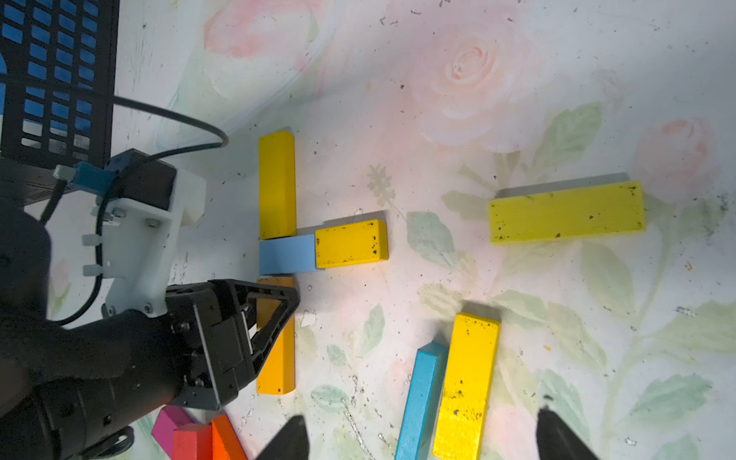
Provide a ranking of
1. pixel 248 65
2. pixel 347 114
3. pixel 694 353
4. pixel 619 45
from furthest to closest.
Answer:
pixel 248 65 → pixel 347 114 → pixel 619 45 → pixel 694 353

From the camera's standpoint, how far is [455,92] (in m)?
0.253

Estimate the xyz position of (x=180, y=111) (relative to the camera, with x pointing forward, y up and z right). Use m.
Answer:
(0.417, 0.127, -0.212)

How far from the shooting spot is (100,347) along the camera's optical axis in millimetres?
164

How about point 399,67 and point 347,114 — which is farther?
point 347,114

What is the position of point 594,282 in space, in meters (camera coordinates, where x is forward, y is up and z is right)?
(0.194, -0.031, 0.144)

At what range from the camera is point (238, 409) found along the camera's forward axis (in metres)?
0.323

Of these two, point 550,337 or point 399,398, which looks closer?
point 550,337

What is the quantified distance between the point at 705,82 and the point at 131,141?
0.568m

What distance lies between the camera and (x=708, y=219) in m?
0.169

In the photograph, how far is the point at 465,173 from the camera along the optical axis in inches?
9.53

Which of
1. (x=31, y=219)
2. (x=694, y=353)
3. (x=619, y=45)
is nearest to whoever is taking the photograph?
(x=31, y=219)

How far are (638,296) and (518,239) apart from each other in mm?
77

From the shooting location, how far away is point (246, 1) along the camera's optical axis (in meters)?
0.385

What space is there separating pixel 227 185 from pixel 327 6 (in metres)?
0.192

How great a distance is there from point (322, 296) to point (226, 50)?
28.1cm

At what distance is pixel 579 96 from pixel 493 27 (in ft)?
0.271

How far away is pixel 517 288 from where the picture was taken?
216 mm

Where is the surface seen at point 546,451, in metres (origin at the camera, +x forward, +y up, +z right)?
(0.079, -0.053, 0.046)

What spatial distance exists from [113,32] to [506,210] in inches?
22.42

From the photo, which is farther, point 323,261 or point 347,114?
point 347,114

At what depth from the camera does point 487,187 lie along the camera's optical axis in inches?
9.17

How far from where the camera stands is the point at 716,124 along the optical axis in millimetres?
171
